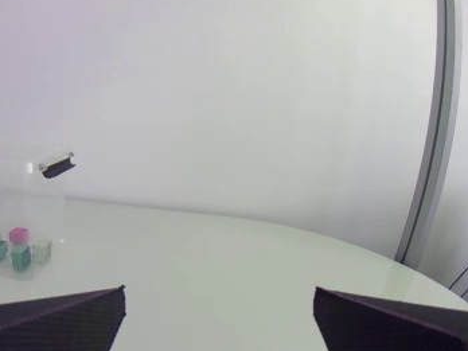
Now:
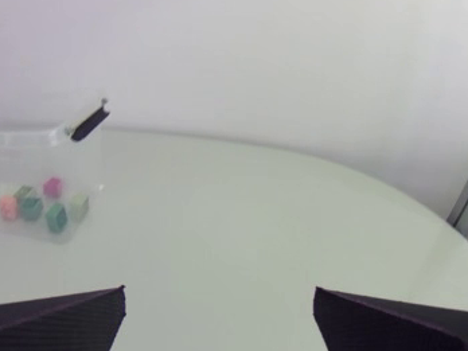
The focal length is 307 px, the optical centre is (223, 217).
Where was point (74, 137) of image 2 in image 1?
[46, 174]
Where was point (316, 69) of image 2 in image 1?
[256, 138]
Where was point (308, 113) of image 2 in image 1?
[251, 180]
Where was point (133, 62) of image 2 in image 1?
[93, 135]
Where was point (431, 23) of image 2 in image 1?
[357, 84]
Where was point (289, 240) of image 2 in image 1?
[240, 280]
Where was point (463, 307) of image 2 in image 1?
hidden
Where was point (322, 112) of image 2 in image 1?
[263, 177]
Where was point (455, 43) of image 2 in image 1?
[381, 99]
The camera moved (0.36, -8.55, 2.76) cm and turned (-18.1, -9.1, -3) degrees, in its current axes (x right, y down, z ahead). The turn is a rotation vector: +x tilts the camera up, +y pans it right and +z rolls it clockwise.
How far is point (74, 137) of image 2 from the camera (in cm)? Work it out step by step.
In image 1: (46, 174)
Lens distortion: too large to triangulate
Depth by eye ≈ 31.8 cm
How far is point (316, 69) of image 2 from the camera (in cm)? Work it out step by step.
In image 1: (256, 138)
Lens distortion: too large to triangulate
Depth by eye ≈ 62.2 cm
